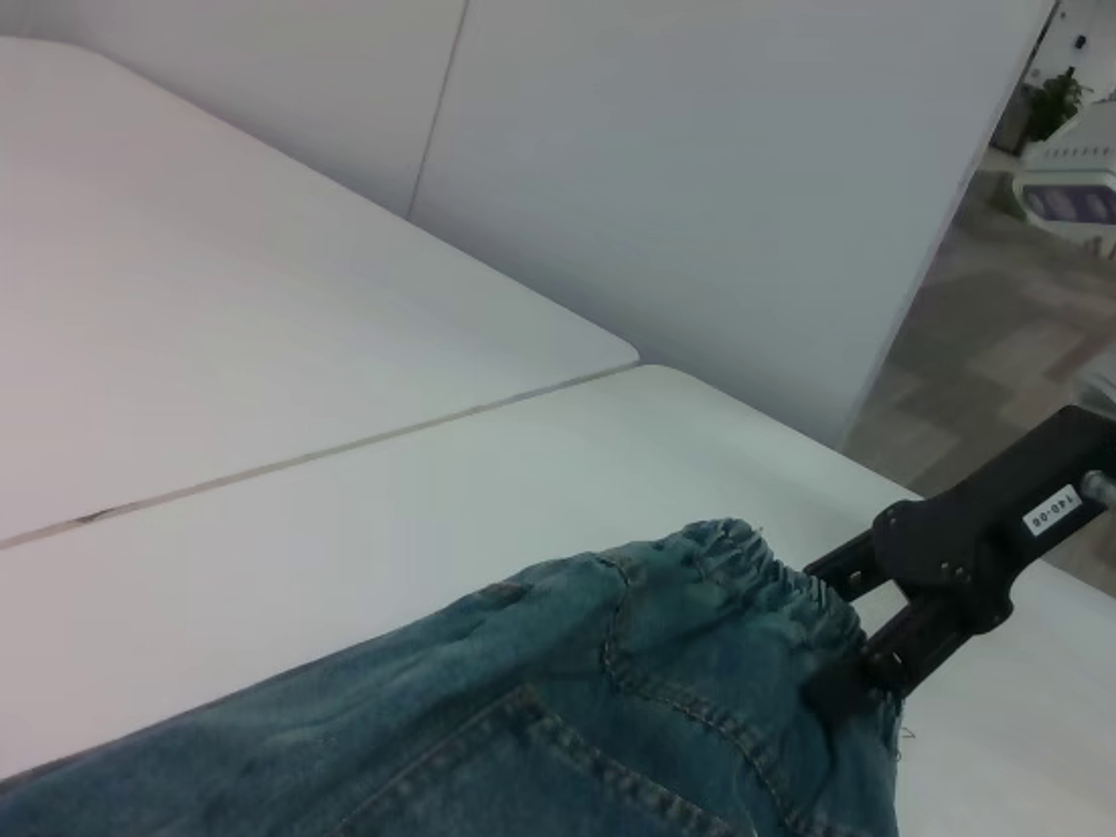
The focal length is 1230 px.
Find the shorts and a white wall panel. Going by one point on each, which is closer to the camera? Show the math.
Shorts: pixel (529, 811), depth ~ 36.8 cm
White wall panel: pixel (709, 183), depth ~ 83.5 cm
Comparison: 36.8 < 83.5
Answer: shorts
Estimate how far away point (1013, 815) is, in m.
0.489
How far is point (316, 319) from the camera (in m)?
0.691
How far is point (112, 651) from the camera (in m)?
0.390
